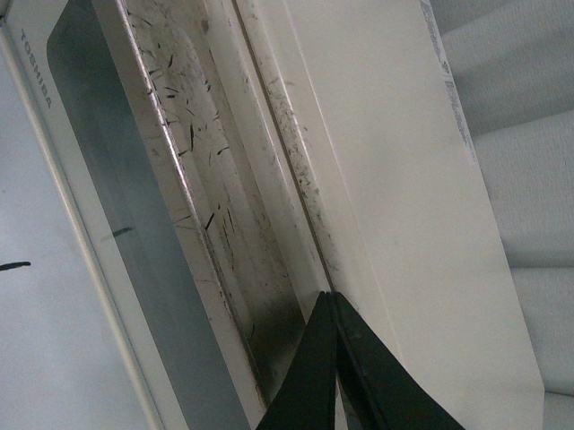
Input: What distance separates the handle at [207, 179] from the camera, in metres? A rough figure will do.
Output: approx. 0.09 metres
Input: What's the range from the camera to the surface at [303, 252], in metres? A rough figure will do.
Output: approx. 0.10 metres
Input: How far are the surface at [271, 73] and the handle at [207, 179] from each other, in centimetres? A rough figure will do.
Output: approx. 3 centimetres
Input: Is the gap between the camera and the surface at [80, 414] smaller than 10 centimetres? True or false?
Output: false
